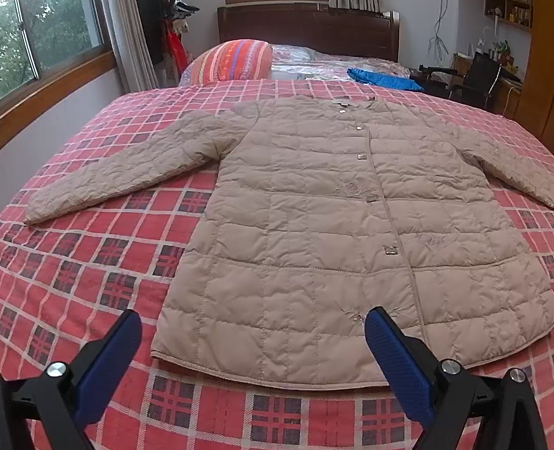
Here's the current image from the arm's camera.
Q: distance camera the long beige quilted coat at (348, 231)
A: About 13.1 inches
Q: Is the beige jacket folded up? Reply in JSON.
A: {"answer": "no"}
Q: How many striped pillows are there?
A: There is one striped pillow.
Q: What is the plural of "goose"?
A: The plural of "goose" is "geese".
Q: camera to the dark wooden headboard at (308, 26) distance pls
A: About 82.3 inches
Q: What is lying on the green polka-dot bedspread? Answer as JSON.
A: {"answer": "a beige quilted jacket", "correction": "the bedspread is red plaid, not green polka-dot"}
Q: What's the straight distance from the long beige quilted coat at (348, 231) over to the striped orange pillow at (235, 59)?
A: About 54.8 inches
